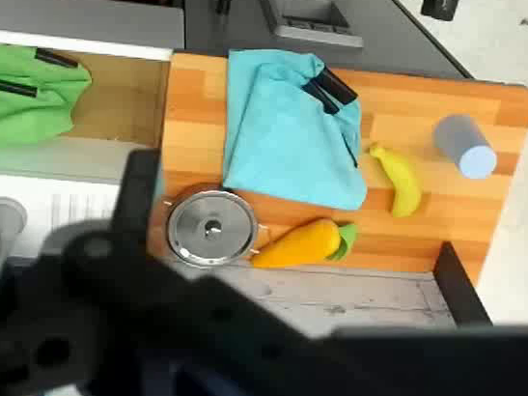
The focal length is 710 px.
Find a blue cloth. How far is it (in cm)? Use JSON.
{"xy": [288, 159], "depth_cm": 75.8}
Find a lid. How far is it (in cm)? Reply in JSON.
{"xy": [210, 227], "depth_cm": 79.0}
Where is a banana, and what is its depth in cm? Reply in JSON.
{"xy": [399, 169], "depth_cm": 74.7}
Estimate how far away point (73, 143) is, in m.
0.860
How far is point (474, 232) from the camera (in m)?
0.828
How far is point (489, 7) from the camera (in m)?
1.275
